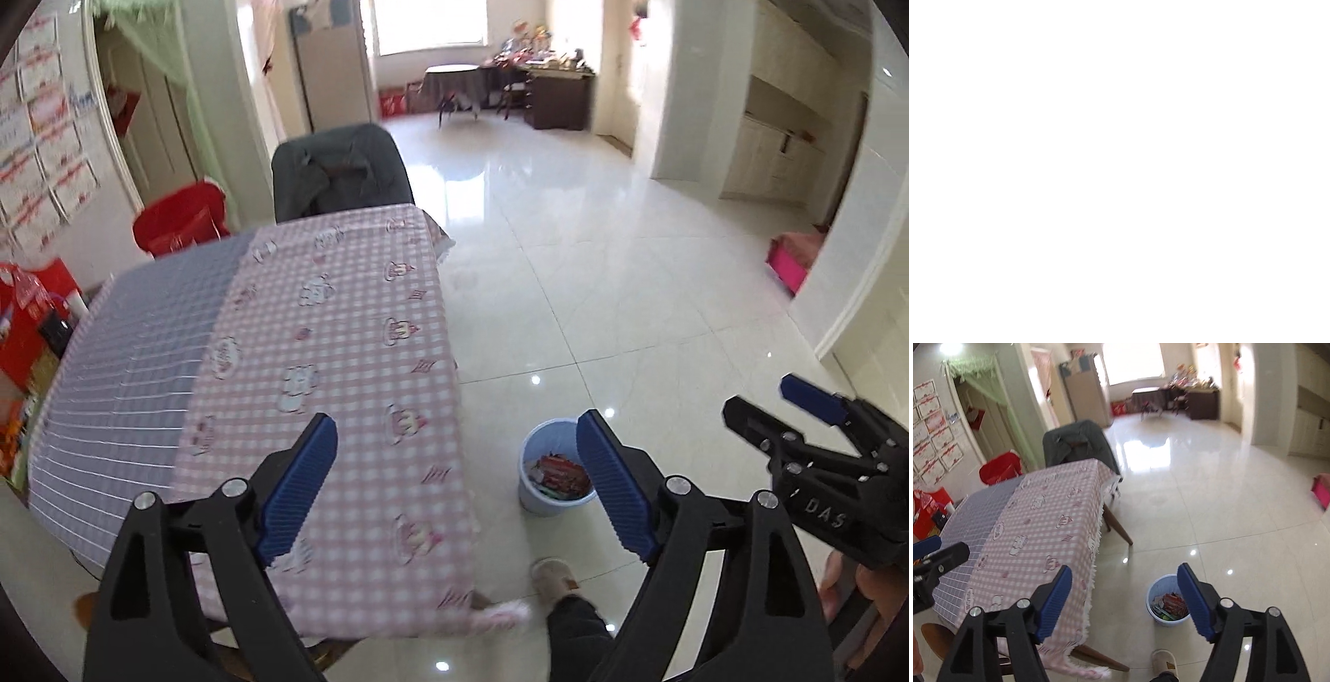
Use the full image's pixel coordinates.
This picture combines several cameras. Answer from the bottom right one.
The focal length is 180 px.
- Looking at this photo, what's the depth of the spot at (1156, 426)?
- Approximately 328.0 cm.
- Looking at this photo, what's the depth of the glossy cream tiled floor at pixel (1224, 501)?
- Approximately 145.3 cm.
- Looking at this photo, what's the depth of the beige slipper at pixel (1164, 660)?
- Approximately 66.0 cm.
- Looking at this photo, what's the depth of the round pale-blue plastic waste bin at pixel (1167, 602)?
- Approximately 82.8 cm.
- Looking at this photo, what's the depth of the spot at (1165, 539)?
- Approximately 129.5 cm.
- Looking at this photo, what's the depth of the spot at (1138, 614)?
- Approximately 92.8 cm.
